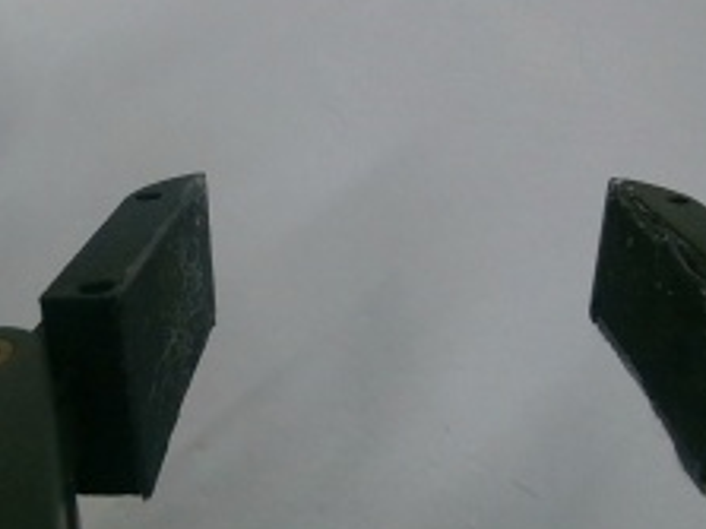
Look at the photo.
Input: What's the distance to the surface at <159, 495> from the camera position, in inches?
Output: 5.8
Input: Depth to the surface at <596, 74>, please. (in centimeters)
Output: 20.7
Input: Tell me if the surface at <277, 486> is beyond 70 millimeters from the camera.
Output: yes
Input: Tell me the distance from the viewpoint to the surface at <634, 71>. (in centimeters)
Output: 20.9
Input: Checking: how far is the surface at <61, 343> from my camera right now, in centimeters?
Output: 7.6
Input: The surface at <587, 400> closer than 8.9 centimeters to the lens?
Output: no
